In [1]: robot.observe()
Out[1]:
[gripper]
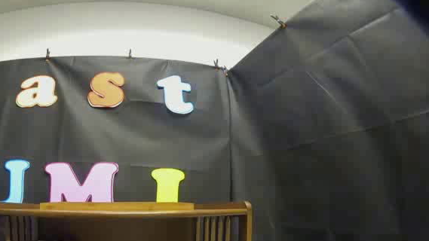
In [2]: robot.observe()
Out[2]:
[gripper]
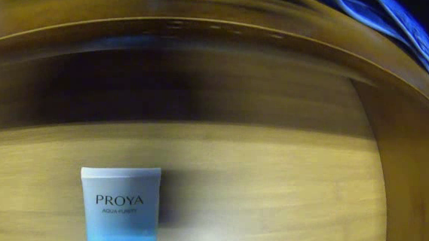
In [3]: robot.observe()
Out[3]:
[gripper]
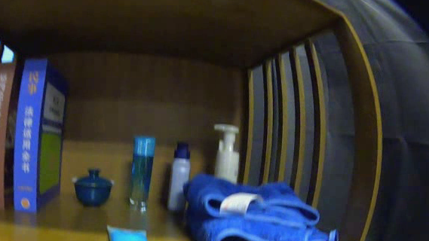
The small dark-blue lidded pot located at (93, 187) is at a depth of 32.9 centimeters.
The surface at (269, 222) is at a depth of 23.5 centimeters.
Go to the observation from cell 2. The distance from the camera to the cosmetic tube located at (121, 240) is 8.4 centimeters.
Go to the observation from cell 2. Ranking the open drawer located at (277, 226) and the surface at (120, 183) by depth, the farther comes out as the open drawer located at (277, 226).
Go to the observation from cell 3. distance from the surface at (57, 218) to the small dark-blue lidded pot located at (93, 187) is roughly 8.7 centimeters
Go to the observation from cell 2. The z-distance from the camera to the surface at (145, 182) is 9.2 centimeters.
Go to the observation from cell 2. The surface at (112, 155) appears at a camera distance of 12.3 centimeters.
